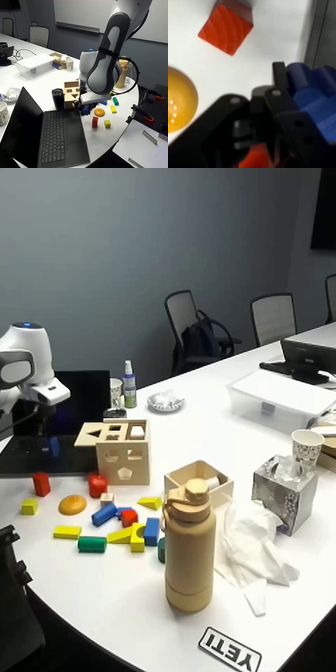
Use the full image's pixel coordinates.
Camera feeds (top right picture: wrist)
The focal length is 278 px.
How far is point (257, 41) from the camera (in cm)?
25.5
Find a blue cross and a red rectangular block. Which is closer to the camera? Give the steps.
Blue cross: at (327, 101), depth ~ 13.9 cm
Red rectangular block: at (226, 27), depth ~ 19.0 cm
Comparison: 13.9 < 19.0
Answer: blue cross
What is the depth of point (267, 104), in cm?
11.9
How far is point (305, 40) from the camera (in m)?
0.26
